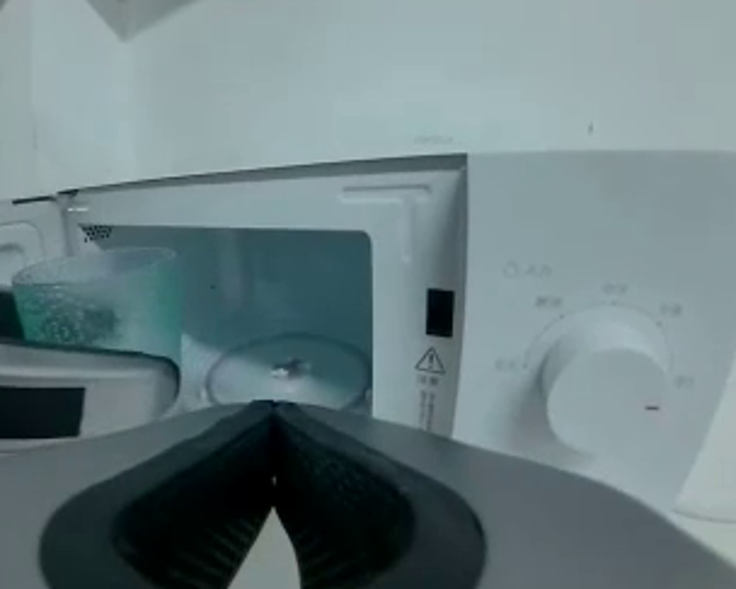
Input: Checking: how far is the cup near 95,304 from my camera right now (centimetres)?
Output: 11.2 centimetres
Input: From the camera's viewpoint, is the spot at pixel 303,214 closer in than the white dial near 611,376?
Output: no
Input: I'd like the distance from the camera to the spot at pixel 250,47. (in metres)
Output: 0.422 metres
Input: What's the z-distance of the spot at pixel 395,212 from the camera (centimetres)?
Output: 15.4 centimetres
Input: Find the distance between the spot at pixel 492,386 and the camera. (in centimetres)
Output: 13.0 centimetres
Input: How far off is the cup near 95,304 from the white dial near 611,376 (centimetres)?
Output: 17.7 centimetres
